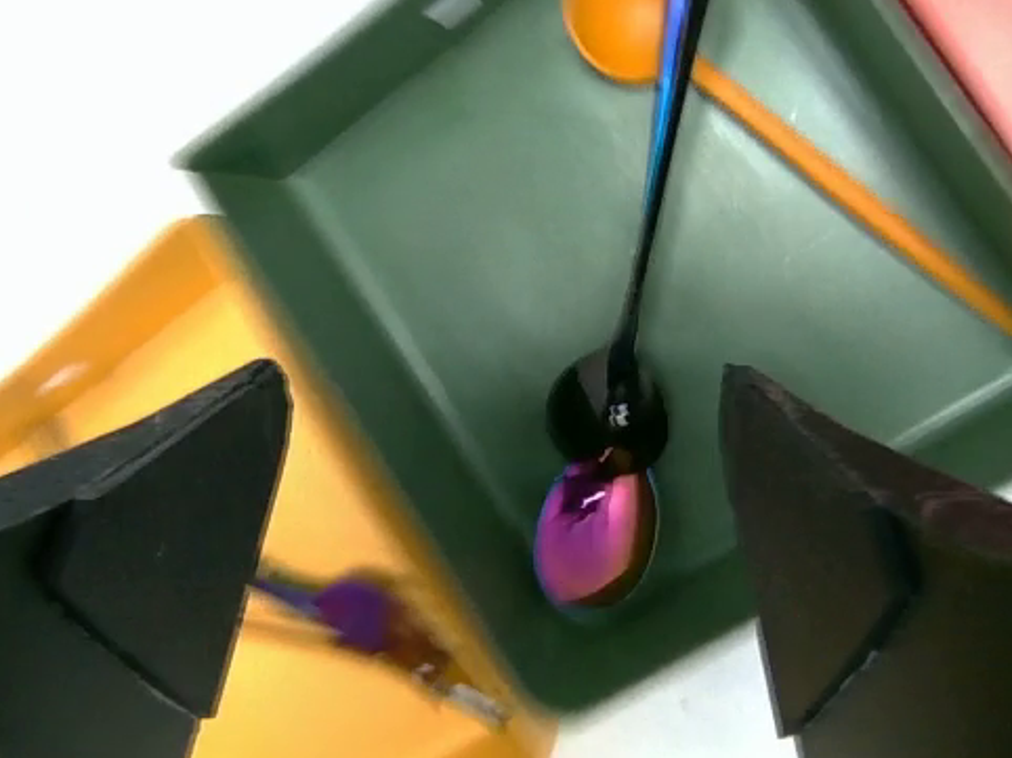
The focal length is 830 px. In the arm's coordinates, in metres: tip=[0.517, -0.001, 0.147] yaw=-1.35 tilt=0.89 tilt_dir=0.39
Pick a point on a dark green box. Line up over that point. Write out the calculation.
Dark green box: pixel (418, 240)
Where the gripper would land: (598, 335)
Error right in the image ≈ -0.064 m
Error up in the image ≈ 0.033 m
Image right, in the arm's axes = (cos(yaw), sin(yaw)) = (cos(-1.35), sin(-1.35)) = (0.219, -0.976)
Image up, in the arm's axes = (-sin(yaw), cos(yaw)) = (0.976, 0.219)
Move = error right * image right + error up * image up = -0.064 * (0.219, -0.976) + 0.033 * (0.976, 0.219) = (0.018, 0.070) m
Goal = tip + move = (0.517, -0.001) + (0.018, 0.070) = (0.535, 0.069) m
Distance to move = sqrt(0.018^2 + 0.070^2) = 0.072 m
Lined up to begin with (within 0.02 m)? 0.072 >= 0.02, so no
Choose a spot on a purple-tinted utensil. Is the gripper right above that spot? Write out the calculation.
Purple-tinted utensil: pixel (362, 616)
Where the gripper would land: (598, 335)
Error right in the image ≈ -0.083 m
Error up in the image ≈ -0.099 m
Image right, in the arm's axes = (cos(yaw), sin(yaw)) = (cos(-1.35), sin(-1.35)) = (0.219, -0.976)
Image up, in the arm's axes = (-sin(yaw), cos(yaw)) = (0.976, 0.219)
Move = error right * image right + error up * image up = -0.083 * (0.219, -0.976) + (-0.099) * (0.976, 0.219) = (-0.115, 0.059) m
Goal = tip + move = (0.517, -0.001) + (-0.115, 0.059) = (0.402, 0.058) m
Distance to move = sqrt((-0.115)^2 + 0.059^2) = 0.129 m
Lined up (within 0.02 m)? 0.129 >= 0.02, so no
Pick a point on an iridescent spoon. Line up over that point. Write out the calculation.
Iridescent spoon: pixel (597, 540)
Where the gripper would land: (598, 335)
Error right in the image ≈ 0.002 m
Error up in the image ≈ -0.062 m
Image right, in the arm's axes = (cos(yaw), sin(yaw)) = (cos(-1.35), sin(-1.35)) = (0.219, -0.976)
Image up, in the arm's axes = (-sin(yaw), cos(yaw)) = (0.976, 0.219)
Move = error right * image right + error up * image up = 0.002 * (0.219, -0.976) + (-0.062) * (0.976, 0.219) = (-0.060, -0.016) m
Goal = tip + move = (0.517, -0.001) + (-0.060, -0.016) = (0.457, -0.017) m
Distance to move = sqrt((-0.060)^2 + (-0.016)^2) = 0.062 m
Lined up to begin with (within 0.02 m)? 0.062 >= 0.02, so no
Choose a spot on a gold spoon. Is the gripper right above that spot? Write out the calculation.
Gold spoon: pixel (800, 169)
Where the gripper would land: (598, 335)
Error right in the image ≈ 0.064 m
Error up in the image ≈ 0.053 m
Image right, in the arm's axes = (cos(yaw), sin(yaw)) = (cos(-1.35), sin(-1.35)) = (0.219, -0.976)
Image up, in the arm's axes = (-sin(yaw), cos(yaw)) = (0.976, 0.219)
Move = error right * image right + error up * image up = 0.064 * (0.219, -0.976) + 0.053 * (0.976, 0.219) = (0.066, -0.051) m
Goal = tip + move = (0.517, -0.001) + (0.066, -0.051) = (0.583, -0.052) m
Distance to move = sqrt(0.066^2 + (-0.051)^2) = 0.083 m
Lined up (within 0.02 m)? 0.083 >= 0.02, so no
